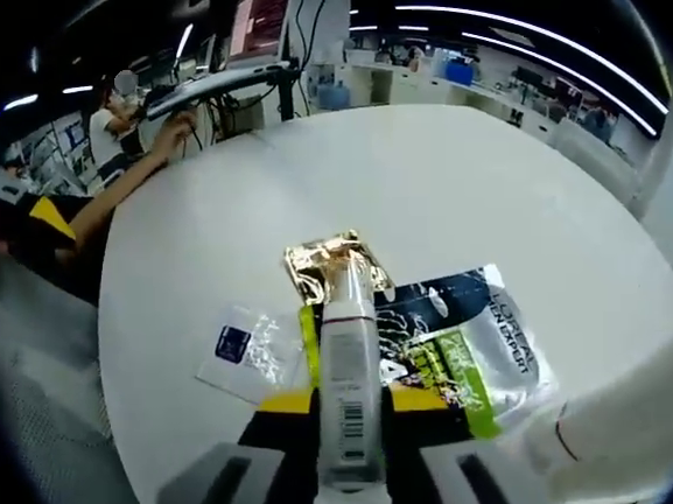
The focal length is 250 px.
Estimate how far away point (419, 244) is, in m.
0.201
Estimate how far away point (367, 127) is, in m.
0.391
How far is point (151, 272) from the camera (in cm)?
17.4
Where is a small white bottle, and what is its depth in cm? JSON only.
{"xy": [351, 461], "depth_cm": 8.0}
